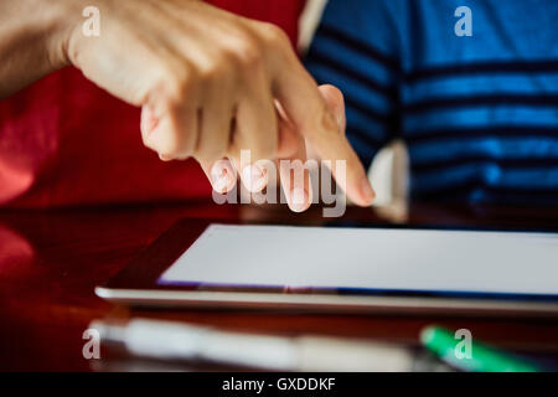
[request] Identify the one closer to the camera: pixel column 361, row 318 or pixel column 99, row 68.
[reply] pixel column 361, row 318
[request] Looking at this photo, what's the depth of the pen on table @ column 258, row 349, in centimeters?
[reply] 32
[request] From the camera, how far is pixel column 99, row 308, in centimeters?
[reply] 36
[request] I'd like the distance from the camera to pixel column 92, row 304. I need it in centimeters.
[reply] 37
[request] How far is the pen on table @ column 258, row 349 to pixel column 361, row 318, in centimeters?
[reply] 5
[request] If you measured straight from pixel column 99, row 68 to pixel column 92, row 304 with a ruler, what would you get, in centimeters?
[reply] 11
